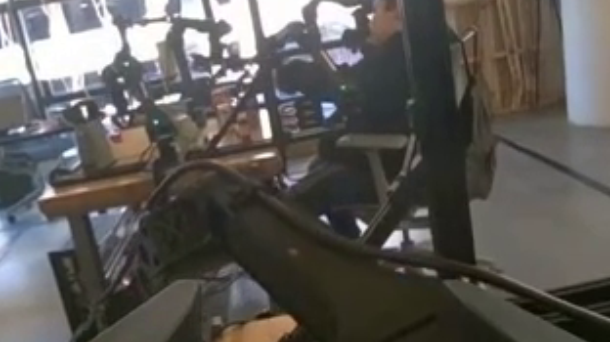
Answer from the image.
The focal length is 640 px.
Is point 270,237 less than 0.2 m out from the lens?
no
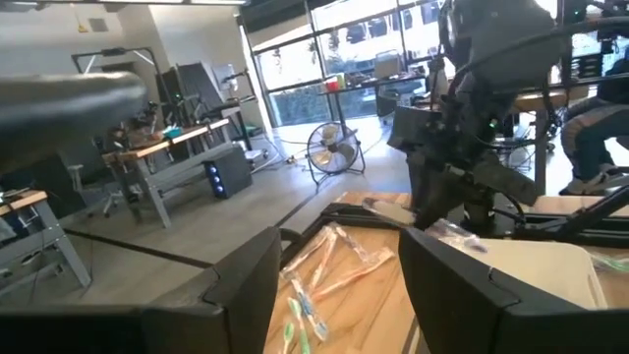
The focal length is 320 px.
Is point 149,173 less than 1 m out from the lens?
no
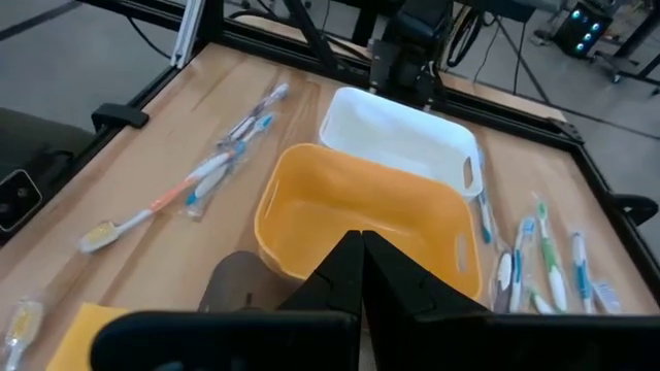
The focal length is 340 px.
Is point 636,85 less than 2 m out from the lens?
no
